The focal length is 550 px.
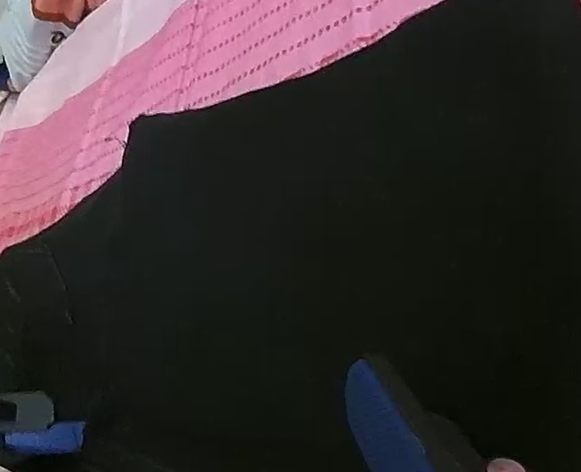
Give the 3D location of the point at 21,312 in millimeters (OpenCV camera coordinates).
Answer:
(-196, 59, 372)

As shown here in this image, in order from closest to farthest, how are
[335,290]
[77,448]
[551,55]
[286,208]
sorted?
1. [551,55]
2. [335,290]
3. [286,208]
4. [77,448]

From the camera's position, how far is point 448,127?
0.18 meters

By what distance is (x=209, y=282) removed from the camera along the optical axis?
0.25m

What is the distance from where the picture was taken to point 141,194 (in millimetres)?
309

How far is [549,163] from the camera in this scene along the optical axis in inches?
6.02

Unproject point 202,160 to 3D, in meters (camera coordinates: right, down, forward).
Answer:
(-0.044, -0.038, 0.278)

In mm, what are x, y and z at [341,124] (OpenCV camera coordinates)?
(21, -44, 220)

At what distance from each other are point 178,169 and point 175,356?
100mm

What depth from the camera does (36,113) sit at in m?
0.65

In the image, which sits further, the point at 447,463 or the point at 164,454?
the point at 164,454

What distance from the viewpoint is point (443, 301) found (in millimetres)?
167

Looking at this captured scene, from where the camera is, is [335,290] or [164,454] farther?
[164,454]

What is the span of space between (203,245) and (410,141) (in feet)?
0.37

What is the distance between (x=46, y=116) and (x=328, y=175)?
0.53 meters

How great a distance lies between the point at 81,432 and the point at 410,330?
20.7cm

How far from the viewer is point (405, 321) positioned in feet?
0.57

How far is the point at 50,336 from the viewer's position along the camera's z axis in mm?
347

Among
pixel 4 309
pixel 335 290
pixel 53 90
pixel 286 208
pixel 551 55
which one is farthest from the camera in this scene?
pixel 53 90

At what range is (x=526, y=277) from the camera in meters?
0.15

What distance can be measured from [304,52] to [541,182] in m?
0.17

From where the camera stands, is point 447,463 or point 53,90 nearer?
point 447,463

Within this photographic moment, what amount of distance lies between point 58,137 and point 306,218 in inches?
16.87
